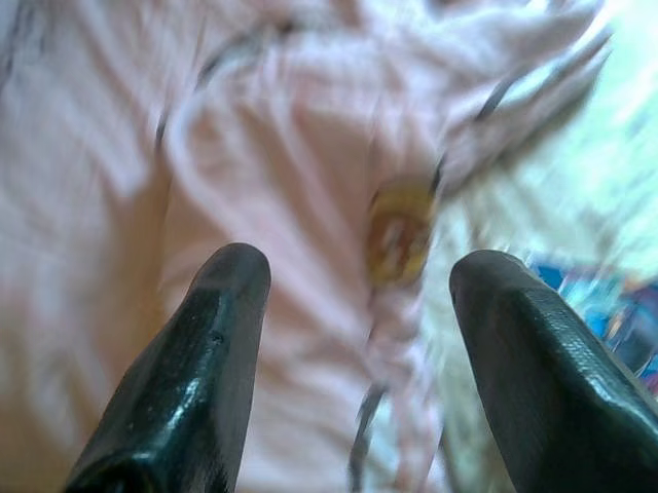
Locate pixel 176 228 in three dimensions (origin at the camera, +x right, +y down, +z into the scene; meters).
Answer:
(-0.097, -0.011, 0.263)

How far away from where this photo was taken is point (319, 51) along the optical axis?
1.108 feet

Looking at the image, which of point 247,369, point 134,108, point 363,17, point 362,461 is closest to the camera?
point 247,369

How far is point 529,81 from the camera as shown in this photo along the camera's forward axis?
0.396 meters

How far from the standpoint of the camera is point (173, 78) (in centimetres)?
37.7

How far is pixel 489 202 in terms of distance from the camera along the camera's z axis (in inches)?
15.73

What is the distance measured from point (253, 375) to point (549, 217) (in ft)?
1.303

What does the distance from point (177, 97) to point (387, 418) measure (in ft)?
1.041

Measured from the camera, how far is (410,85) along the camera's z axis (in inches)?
13.71

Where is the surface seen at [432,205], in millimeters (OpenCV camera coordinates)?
(68, -27, 276)

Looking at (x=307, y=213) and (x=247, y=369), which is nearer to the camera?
(x=247, y=369)

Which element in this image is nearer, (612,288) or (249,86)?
(249,86)

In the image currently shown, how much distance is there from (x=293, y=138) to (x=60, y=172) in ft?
0.620

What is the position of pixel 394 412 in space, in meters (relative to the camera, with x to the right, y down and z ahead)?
(0.044, 0.113, 0.279)

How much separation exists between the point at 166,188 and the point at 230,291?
0.883ft

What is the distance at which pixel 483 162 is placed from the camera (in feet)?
1.314

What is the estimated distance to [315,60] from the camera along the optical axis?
1.085ft

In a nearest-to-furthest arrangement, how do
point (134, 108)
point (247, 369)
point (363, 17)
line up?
1. point (247, 369)
2. point (134, 108)
3. point (363, 17)

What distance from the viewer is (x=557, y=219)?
1.331ft

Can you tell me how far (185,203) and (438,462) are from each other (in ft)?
0.813

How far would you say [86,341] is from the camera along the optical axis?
279 millimetres

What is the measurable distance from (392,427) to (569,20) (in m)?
0.431
